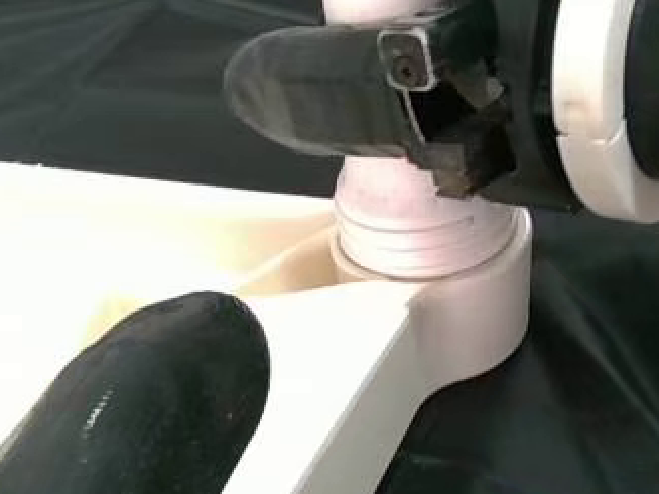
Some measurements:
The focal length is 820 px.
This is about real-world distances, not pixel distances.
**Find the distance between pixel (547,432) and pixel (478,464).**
Roughly 0.9 inches.

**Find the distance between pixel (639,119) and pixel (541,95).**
Roughly 0.8 inches.

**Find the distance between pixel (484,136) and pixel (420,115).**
Roughly 0.5 inches.

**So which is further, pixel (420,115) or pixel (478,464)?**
Pixel (478,464).

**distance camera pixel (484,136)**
Roughly 6.3 inches.

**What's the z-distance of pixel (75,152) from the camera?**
Roughly 14.5 inches.

